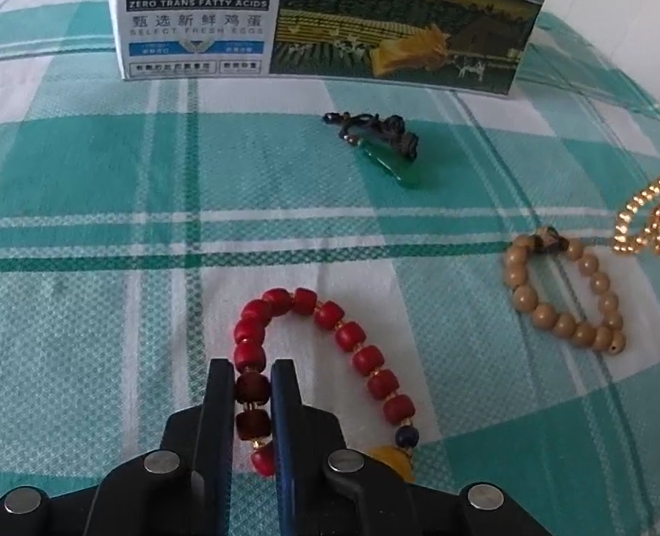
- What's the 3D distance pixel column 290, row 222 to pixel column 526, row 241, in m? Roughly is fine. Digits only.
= 0.11
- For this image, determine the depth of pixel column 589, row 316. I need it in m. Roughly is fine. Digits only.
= 0.20
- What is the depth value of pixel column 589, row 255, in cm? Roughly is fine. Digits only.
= 21
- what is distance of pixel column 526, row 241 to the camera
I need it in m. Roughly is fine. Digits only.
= 0.20
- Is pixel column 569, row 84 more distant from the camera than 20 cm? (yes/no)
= yes
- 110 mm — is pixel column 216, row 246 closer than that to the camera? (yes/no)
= no
